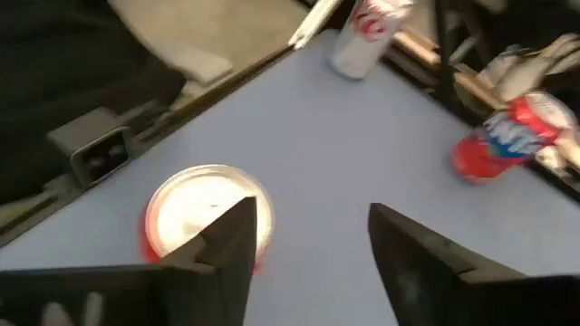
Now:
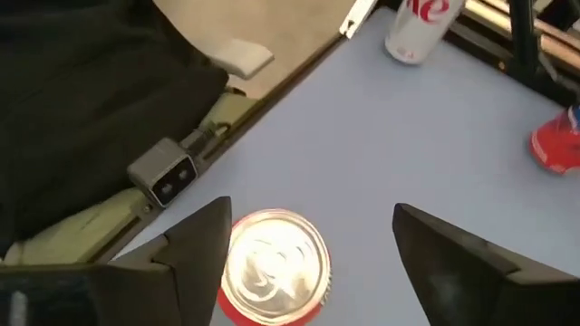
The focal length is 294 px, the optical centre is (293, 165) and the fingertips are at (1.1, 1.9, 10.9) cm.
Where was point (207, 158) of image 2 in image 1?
[145, 142]
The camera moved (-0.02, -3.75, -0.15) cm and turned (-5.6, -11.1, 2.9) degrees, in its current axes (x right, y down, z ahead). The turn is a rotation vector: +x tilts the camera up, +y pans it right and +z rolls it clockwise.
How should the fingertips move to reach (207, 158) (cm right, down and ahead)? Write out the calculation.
Same point in image 1: (145, 142)
Lens distortion: small
Corrected for the turn = (145, 142) rotated by (5.6, 11.1, -2.9) degrees = (208, 121)
Disparity in y = 121 − 158 = -37 px
Pixels from centre = 121 − 165 = -44 px
Depth = (focal length × move down − pixels from centre × move ahead) ÷ disparity = (294 × (-3.75) − (-44) × (-0.15)) ÷ (-37) = (-1102.5 − 6.6) ÷ (-37) = -1109.1 ÷ (-37) = 30.0 cm
Right of the camera = (x − centre x) × depth ÷ focal length = (207 − 293) × 30.0 ÷ 294 = -8.8 cm
Down from the camera = (y − centre y) × depth ÷ focal length = (158 − 165) × 30.0 ÷ 294 = -0.7 cm
From the fingertips = (right, down, depth) − fingertips = (-8.8, -0.7, 30.0) − (1.1, 1.9, 10.9) = (-9.9, -2.6, 19.1) cm
Between the fingers? no
